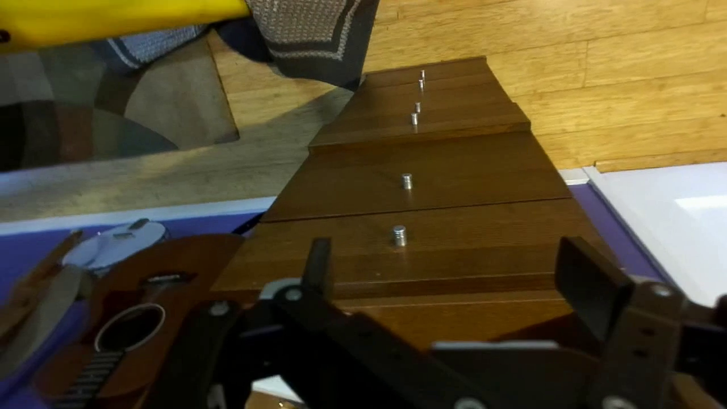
Tell me the distance between the camera and the point at (140,58). ~1.36 metres
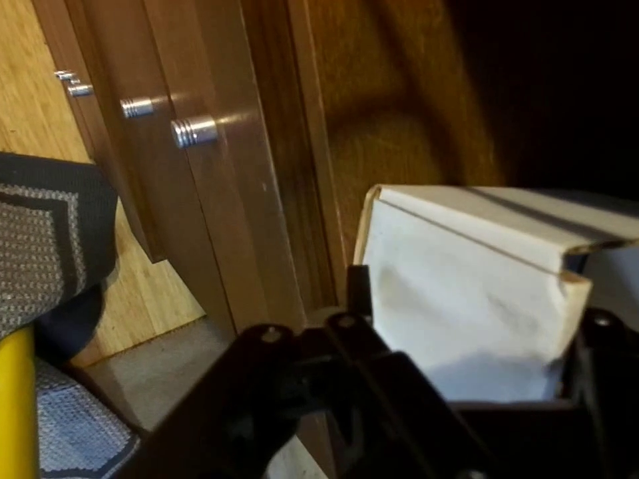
Tell me the distance between the camera and the point at (470,138). ~0.20 metres
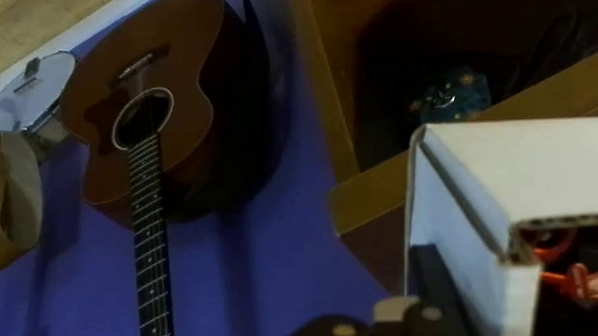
Tell me the distance between the camera and the point at (356,333). ~0.12 metres
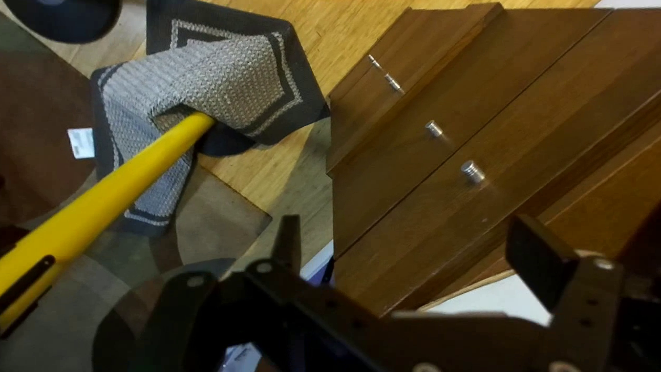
Tell me the distance between the camera and the point at (203,126). ~1.17 metres
